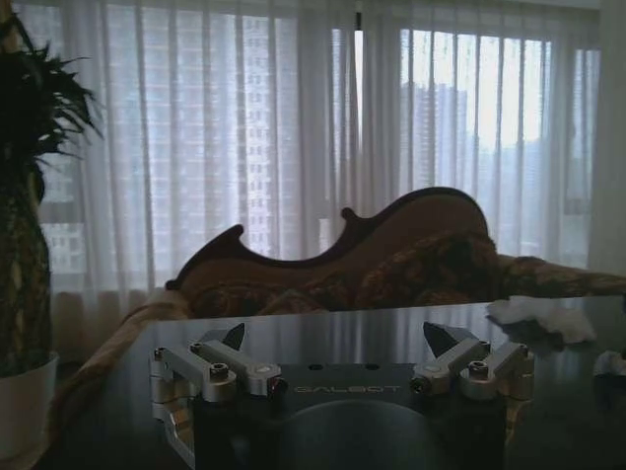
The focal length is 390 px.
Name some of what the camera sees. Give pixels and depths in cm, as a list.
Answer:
- crumpled white paper wad [540,317]: 59.4 cm
- white plant pot [18,404]: 151.1 cm

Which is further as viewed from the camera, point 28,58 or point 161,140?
point 161,140

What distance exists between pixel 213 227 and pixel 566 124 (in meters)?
2.662

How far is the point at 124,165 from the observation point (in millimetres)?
2274

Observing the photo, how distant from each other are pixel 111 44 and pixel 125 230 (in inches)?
41.79

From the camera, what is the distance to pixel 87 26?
2200 millimetres

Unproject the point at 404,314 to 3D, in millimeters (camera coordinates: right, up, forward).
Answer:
(156, -136, 663)

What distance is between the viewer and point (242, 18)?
2347 mm

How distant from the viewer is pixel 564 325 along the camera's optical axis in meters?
0.569

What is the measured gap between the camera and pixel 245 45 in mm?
2361

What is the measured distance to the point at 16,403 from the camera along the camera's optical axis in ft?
4.938

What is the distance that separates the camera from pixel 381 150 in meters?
2.601

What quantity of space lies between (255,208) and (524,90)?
82.40 inches

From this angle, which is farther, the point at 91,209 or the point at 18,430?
the point at 91,209

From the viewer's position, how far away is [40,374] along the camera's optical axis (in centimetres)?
157.0

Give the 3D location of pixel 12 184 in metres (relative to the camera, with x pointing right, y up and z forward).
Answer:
(-1.195, 0.201, 1.536)

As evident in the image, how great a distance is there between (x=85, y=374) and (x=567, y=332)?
1004 millimetres
